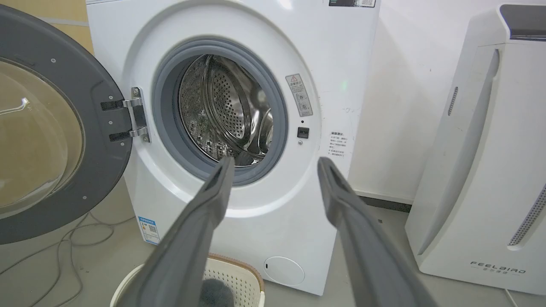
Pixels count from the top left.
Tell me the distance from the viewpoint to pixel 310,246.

50.4 centimeters

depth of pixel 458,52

68.5 centimeters

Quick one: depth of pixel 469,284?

61.7 centimeters

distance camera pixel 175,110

56.1 centimeters

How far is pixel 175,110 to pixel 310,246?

49.1 centimeters

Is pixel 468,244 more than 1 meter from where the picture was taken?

Nope

